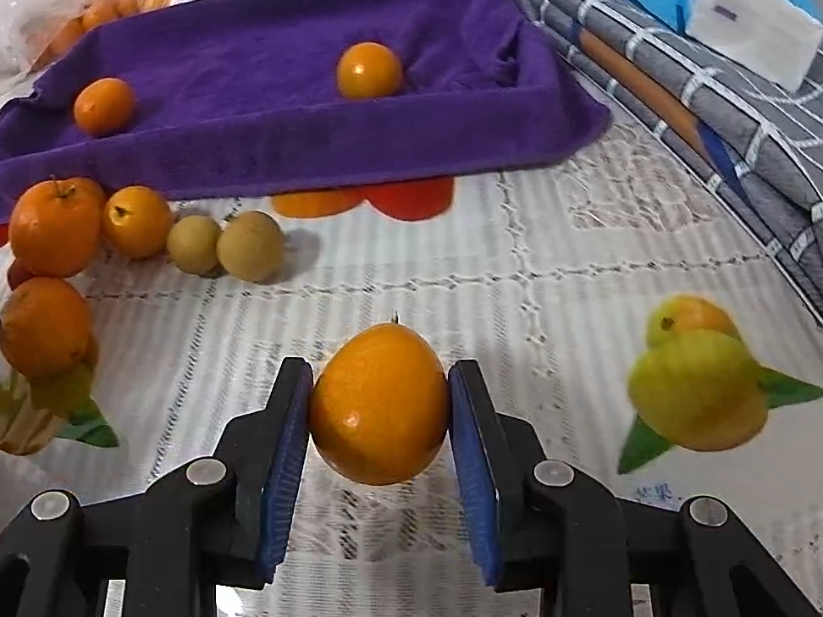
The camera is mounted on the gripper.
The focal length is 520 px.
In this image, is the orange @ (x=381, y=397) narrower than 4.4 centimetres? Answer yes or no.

Yes

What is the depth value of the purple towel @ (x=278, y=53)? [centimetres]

34.4 centimetres

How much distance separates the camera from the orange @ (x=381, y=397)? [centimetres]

10.4 centimetres

